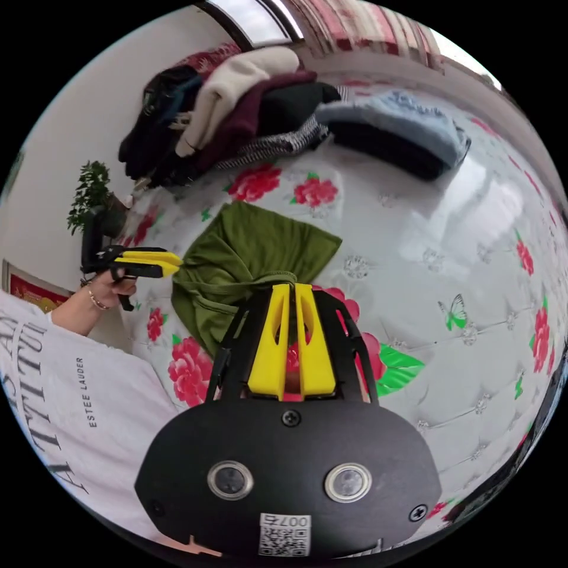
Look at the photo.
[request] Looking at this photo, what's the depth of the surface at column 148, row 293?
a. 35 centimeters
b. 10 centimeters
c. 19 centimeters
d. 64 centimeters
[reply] a
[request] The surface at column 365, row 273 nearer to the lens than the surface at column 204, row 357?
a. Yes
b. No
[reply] a
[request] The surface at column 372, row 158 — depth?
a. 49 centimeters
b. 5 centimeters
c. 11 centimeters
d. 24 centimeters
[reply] d
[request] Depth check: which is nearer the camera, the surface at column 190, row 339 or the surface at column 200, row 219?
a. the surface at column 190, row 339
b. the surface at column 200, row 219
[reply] a
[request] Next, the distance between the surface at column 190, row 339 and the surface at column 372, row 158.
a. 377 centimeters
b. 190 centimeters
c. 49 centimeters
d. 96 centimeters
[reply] c
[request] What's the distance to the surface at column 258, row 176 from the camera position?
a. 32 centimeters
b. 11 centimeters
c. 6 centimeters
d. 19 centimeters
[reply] a
